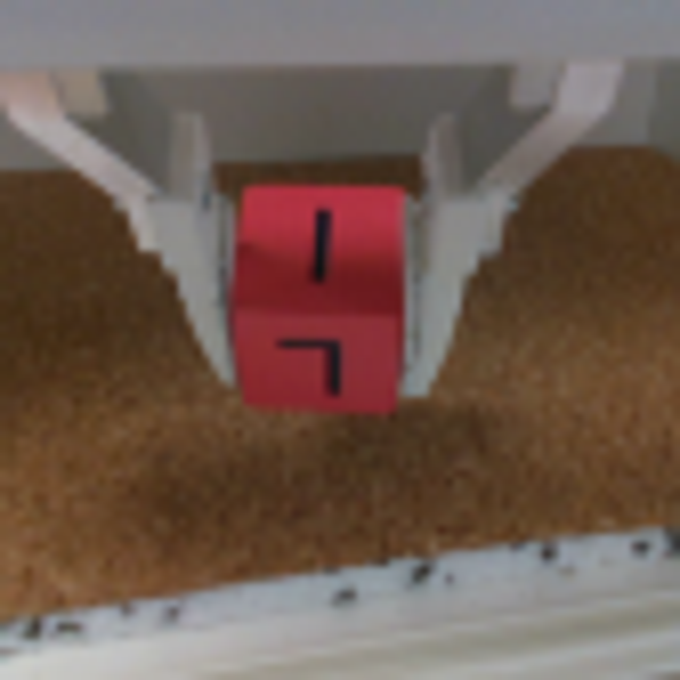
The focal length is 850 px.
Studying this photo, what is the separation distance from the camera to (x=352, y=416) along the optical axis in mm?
236

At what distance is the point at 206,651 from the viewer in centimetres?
17.9

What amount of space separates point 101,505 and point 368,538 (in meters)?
0.064

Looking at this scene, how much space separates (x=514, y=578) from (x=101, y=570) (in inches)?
3.61

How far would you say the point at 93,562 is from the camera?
186mm

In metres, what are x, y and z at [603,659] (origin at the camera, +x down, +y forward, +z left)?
(0.066, 0.179, -0.053)

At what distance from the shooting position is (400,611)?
7.38 inches

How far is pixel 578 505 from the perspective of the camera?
8.14 inches

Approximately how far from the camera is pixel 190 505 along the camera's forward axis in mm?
202

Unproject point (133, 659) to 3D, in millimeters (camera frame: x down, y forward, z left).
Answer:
(66, 177, 44)

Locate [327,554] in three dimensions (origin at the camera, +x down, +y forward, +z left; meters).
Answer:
(0.047, 0.189, 0.005)

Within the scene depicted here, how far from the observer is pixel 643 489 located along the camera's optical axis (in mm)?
213

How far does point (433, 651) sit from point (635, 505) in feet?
0.212

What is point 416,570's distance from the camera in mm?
191

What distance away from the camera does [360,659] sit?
0.177 metres

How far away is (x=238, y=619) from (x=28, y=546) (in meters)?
0.050

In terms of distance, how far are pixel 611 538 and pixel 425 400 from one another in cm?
6.6

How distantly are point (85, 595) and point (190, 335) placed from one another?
11.2cm
